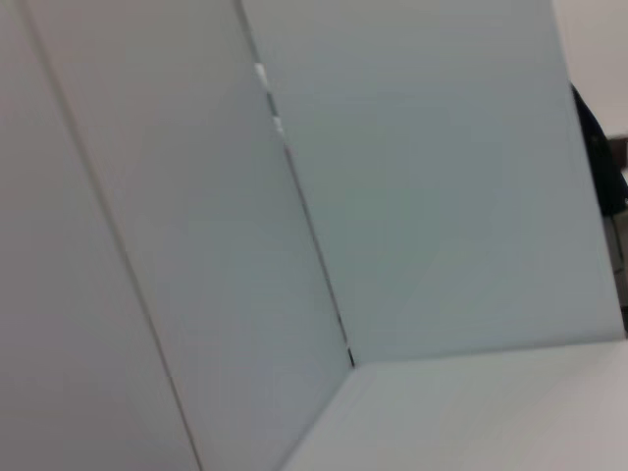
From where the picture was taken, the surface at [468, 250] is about 83.6 cm away.
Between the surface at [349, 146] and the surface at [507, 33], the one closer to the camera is the surface at [507, 33].
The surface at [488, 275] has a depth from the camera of 83.5 cm.
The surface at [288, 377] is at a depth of 77.4 cm.
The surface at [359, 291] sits 92.0 cm from the camera.
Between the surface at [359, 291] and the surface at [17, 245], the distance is 55.0 cm.
